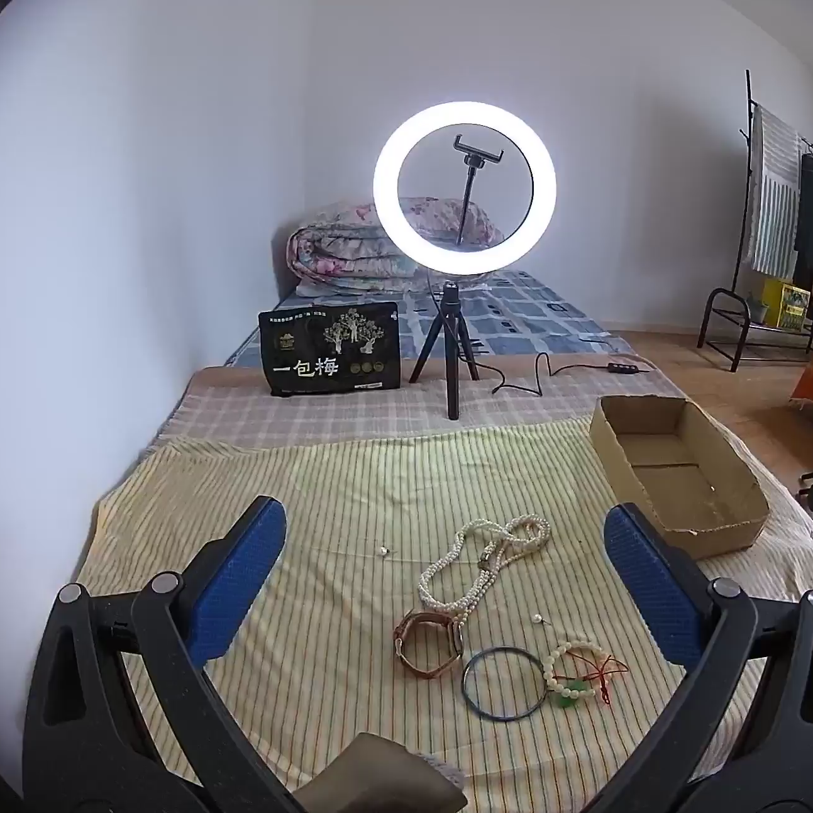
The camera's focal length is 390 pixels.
Q1. Edge to edge, how wide is the black snack bag, in inches?
A1. roughly 5.7 inches

Q2. I want the one farther from the camera, the black snack bag or the open cardboard box.
A2. the black snack bag

Q3. I'd like to know the distance between the black snack bag at pixel (329, 357) and the brown watch at pixel (430, 643). Give it in inches.
A3. roughly 18.3 inches

